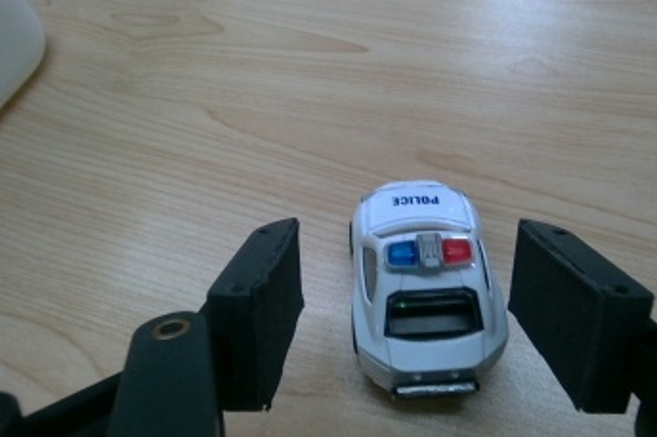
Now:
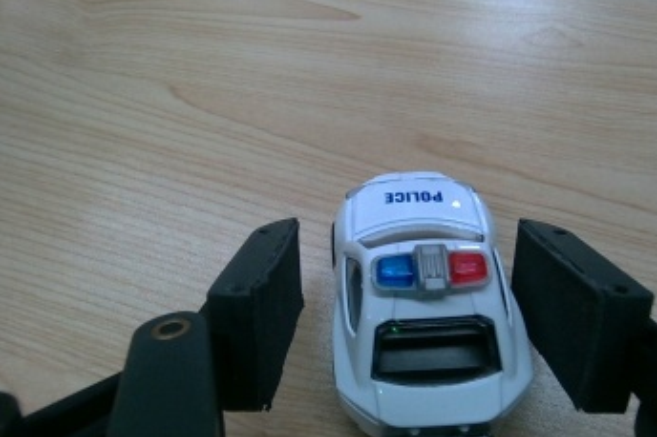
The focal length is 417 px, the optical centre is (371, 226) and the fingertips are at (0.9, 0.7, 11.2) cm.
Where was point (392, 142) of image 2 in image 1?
[397, 156]
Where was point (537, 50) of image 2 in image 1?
[519, 78]
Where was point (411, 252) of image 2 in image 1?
[413, 240]
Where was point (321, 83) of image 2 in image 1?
[337, 106]
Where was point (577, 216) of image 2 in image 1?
[552, 217]
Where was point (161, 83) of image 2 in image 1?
[200, 107]
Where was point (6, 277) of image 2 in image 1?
[80, 269]
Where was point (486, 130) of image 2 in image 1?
[476, 146]
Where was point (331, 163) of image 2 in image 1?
[346, 174]
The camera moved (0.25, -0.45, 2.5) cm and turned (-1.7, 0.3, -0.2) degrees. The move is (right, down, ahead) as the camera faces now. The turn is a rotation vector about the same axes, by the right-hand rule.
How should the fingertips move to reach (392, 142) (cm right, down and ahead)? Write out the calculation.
In image 1: (397, 156)
Lens distortion: small
With the camera's turn undone = (397, 156) rotated by (1.7, -0.3, 0.2) degrees = (395, 143)
Disparity in x = 395 − 392 = 3 px, too small to triangulate
Estimated depth ≈ 13.5 cm
Right of the camera = (x − centre x) × depth ÷ focal length = (392 − 371) × 13.5 ÷ 417 = 0.7 cm
Down from the camera = (y − centre y) × depth ÷ focal length = (142 − 226) × 13.5 ÷ 417 = -2.7 cm
From the fingertips = (right, down, depth) − fingertips = (0.7, -2.7, 13.5) − (0.9, 0.7, 11.2) = (-0.2, -3.4, 2.3) cm
Between the fingers? no
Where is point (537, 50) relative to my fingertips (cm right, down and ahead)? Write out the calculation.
In image 1: (519, 78)
Lens distortion: small
With the camera's turn undone = (519, 78) rotated by (1.7, -0.3, 0.2) degrees = (519, 65)
Disparity in x = 519 − 537 = -18 px
Pixels from centre = 519 − 371 = 148 px
Depth = (focal length × move right − pixels from centre × move ahead) ÷ disparity = (417 × 0.25 − 148 × 2.5) ÷ (-18) = (104.25 − 370) ÷ (-18) = -265.75 ÷ (-18) = 14.8 cm
Right of the camera = (x − centre x) × depth ÷ focal length = (537 − 371) × 14.8 ÷ 417 = 5.9 cm
Down from the camera = (y − centre y) × depth ÷ focal length = (50 − 226) × 14.8 ÷ 417 = -6.2 cm
From the fingertips = (right, down, depth) − fingertips = (5.9, -6.2, 14.8) − (0.9, 0.7, 11.2) = (5.0, -6.9, 3.6) cm
Between the fingers? no
